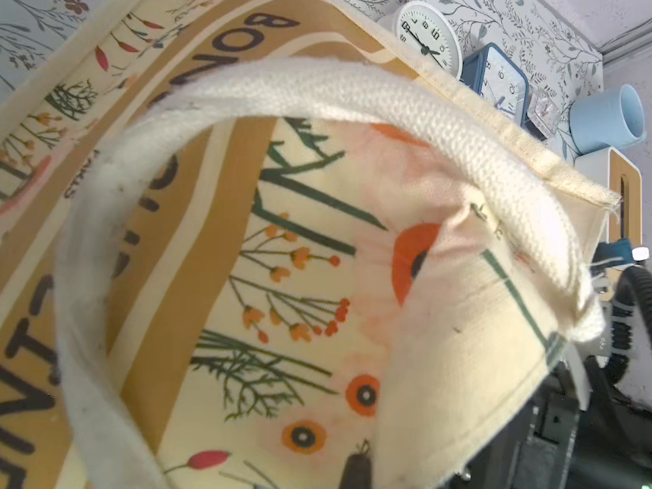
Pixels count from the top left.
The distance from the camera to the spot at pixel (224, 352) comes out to 5.8 inches.
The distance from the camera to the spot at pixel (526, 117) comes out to 21.4 inches.
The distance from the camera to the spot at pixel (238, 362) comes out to 5.8 inches.
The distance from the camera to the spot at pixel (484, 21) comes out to 21.3 inches.
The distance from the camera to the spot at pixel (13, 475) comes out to 5.7 inches.
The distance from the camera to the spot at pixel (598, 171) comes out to 23.6 inches.
